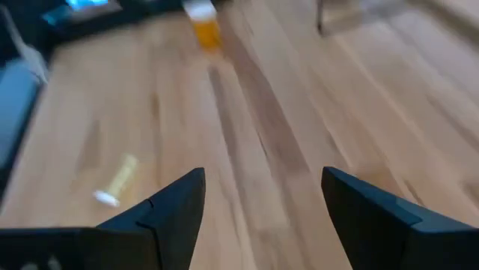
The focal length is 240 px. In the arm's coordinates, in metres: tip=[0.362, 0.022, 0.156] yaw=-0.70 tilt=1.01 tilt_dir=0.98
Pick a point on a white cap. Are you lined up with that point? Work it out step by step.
White cap: pixel (103, 197)
Going straight down, the gripper lands at: (284, 251)
Gap right in the image ≈ -0.213 m
Gap up in the image ≈ 0.064 m
Image right, in the arm's axes = (cos(yaw), sin(yaw)) = (cos(-0.70), sin(-0.70)) = (0.765, -0.644)
Image up, in the arm's axes = (-sin(yaw), cos(yaw)) = (0.644, 0.765)
Move = gap right * image right + gap up * image up = -0.213 * (0.765, -0.644) + 0.064 * (0.644, 0.765) = (-0.122, 0.186) m
Target = tip + move = (0.362, 0.022) + (-0.122, 0.186) = (0.240, 0.208) m
Distance to move = sqrt((-0.122)^2 + 0.186^2) = 0.222 m
Lined up (within 0.02 m)? 0.222 >= 0.02, so no
